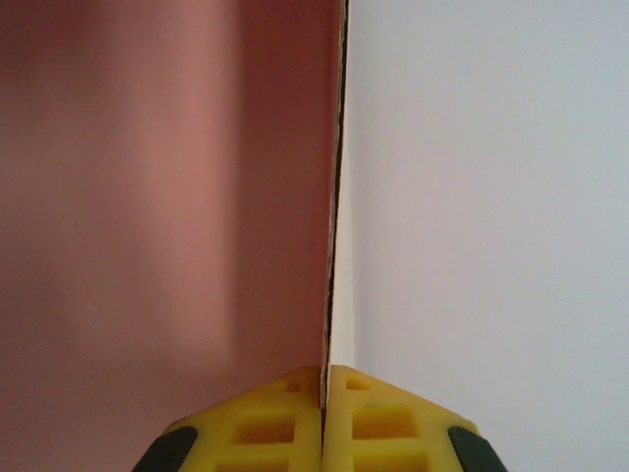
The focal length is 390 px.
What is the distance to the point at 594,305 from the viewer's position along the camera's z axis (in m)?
0.490

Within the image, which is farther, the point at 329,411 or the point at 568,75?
the point at 568,75

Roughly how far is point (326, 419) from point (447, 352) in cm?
57.3

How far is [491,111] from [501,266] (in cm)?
20.5

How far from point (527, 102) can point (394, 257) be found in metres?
0.263

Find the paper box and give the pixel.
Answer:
(167, 197)

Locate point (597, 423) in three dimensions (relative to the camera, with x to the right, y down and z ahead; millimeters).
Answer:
(390, 261, 528)

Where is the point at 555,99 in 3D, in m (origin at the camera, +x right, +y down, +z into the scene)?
(0.280, -0.159, 0.445)

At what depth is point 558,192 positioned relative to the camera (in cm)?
47.0

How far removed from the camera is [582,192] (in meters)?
0.461

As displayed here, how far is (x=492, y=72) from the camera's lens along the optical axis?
0.461 meters

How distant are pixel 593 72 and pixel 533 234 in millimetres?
196

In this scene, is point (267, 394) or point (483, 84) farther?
point (483, 84)

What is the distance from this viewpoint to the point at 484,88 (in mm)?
469

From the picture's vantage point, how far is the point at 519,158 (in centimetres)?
47.6

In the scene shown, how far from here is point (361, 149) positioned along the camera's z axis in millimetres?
542

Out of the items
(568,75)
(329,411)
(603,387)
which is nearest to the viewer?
(329,411)

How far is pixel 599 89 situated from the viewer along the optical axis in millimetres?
428
